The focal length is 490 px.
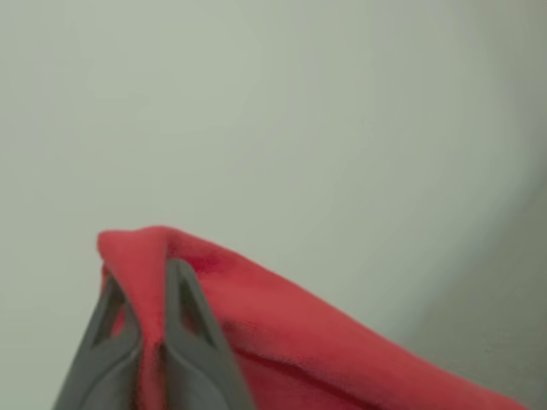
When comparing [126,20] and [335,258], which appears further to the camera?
[335,258]

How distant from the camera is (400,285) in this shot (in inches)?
39.66

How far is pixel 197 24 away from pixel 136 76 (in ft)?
0.458

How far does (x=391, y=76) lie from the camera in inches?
40.07

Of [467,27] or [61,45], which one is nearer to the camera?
[61,45]

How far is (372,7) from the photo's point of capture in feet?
3.265

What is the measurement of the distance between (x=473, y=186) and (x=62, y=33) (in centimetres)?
90.3

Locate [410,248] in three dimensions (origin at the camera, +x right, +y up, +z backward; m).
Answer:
(0.258, -0.086, -1.032)

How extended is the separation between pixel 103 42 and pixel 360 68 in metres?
0.503

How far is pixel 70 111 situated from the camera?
2.034 feet

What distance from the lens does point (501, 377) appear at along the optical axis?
1.987 ft

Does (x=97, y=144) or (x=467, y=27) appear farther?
(x=467, y=27)

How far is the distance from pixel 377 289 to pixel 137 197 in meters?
0.506

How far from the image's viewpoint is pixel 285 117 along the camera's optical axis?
0.853 meters

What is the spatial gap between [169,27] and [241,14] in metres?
0.138

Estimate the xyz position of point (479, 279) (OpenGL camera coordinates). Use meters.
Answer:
(0.297, -0.111, -0.802)

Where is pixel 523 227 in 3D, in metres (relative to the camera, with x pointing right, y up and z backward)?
(0.392, -0.037, -0.885)

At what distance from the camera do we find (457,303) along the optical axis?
2.526ft

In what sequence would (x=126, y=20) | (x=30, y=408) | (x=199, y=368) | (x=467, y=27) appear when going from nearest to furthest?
1. (x=199, y=368)
2. (x=30, y=408)
3. (x=126, y=20)
4. (x=467, y=27)

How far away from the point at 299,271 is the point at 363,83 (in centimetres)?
37.8

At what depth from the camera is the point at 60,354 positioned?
23.53 inches

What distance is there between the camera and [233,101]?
2.581 ft

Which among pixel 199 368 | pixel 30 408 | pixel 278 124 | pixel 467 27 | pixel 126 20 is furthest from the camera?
pixel 467 27
